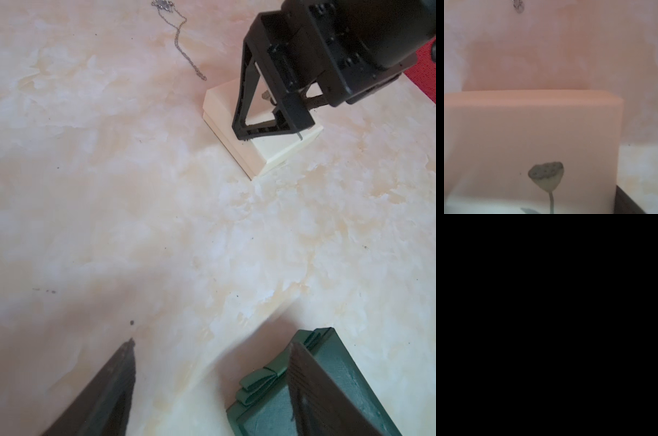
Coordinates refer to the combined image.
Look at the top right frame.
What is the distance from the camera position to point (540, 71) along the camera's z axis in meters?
0.114

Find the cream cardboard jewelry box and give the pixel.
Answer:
(524, 133)

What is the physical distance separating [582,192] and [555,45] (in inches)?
2.96

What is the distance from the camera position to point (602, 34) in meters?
0.114

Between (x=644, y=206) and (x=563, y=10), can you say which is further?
(x=644, y=206)

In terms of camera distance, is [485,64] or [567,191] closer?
[567,191]

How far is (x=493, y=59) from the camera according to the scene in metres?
0.108

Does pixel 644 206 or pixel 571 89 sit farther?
pixel 644 206

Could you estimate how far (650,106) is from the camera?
5.05 inches

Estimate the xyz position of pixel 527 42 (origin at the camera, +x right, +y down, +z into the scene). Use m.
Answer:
(-0.014, -0.037, 0.109)

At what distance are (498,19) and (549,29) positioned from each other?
1.22 inches

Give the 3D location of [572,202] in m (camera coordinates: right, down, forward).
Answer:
(0.008, 0.038, 0.084)

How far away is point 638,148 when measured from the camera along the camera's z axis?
134 mm

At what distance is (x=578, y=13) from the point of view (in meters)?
0.109

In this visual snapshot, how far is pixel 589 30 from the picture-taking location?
11.2 cm

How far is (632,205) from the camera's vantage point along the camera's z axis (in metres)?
0.090

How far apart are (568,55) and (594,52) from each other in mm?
16

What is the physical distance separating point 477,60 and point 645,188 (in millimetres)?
139
